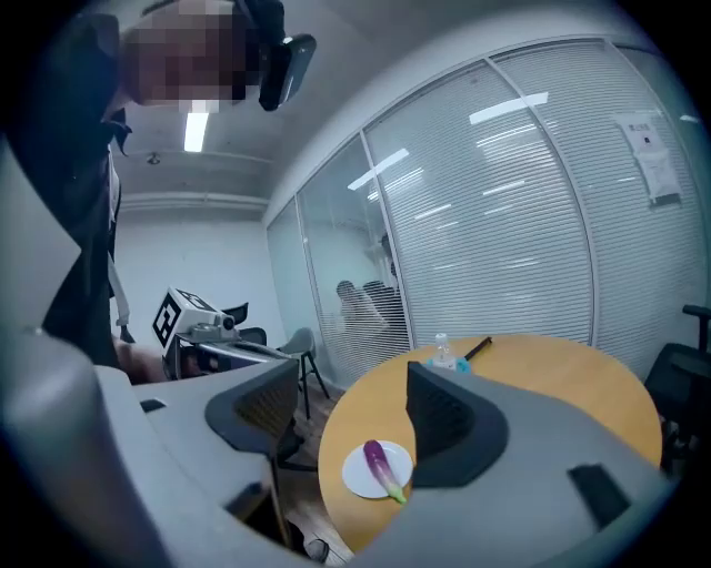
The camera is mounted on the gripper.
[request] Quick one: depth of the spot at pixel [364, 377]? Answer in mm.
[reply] 693
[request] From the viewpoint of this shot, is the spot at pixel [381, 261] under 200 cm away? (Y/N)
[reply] Y
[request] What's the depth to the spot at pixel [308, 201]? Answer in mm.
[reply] 1701
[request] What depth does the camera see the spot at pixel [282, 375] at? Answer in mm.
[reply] 74
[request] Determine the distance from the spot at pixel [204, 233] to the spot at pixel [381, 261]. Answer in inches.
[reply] 108.9
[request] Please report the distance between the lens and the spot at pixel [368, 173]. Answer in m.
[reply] 1.150
